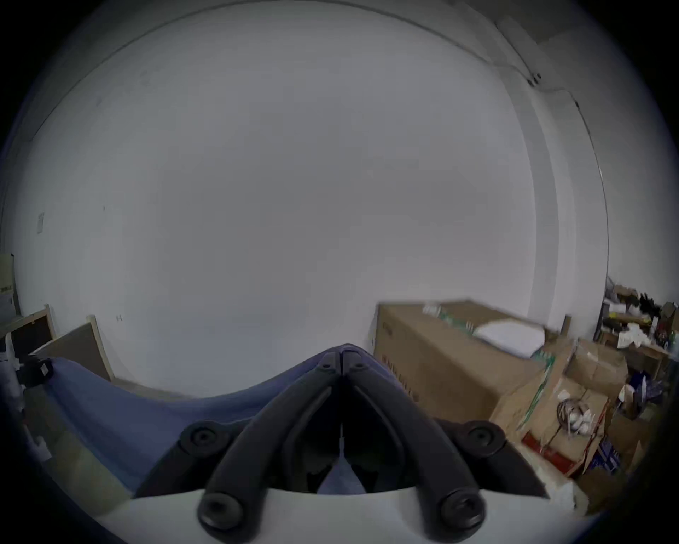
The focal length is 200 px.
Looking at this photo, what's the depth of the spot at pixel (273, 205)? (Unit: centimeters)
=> 67.9
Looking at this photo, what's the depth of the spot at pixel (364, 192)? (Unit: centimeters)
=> 73.8
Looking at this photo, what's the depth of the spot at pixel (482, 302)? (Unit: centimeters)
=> 97.2
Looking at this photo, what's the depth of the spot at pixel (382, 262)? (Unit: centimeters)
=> 79.8
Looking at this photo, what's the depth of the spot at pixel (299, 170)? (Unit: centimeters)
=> 67.7
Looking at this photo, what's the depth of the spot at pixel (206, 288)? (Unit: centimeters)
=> 66.3
